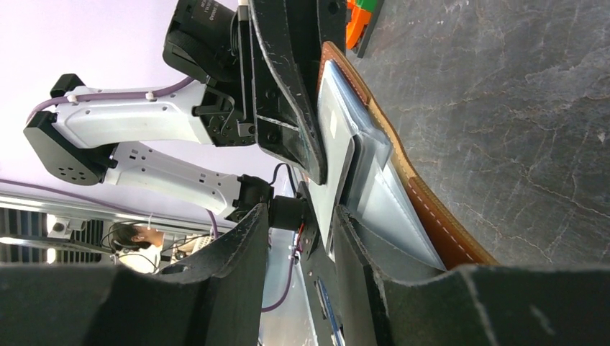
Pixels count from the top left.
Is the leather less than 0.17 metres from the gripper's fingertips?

Yep.

